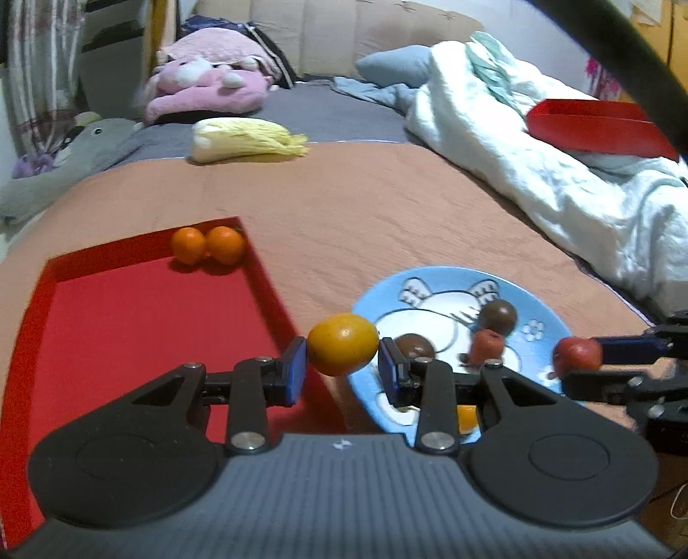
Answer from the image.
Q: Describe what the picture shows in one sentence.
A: A black gripper grasps a round fruit over a bed set with a red tray holding two orange fruits and a blue plate of assorted items, while a second gripper at the right holds a reddish fruit.
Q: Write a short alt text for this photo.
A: A robot gripper holds an orange-yellow fruit above a bed, between a red tray and a blue cartoon plate.
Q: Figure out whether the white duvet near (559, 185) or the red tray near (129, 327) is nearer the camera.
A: The red tray.
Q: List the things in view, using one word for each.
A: gripper, fruit, plate, trays, cabbage, bed, duvet, pillow, plushies, curtain
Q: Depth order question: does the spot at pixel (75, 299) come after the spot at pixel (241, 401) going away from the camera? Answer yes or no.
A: Yes.
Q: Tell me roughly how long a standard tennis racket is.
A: A standard adult tennis racket is about 69 centimetres (27 inches) long.
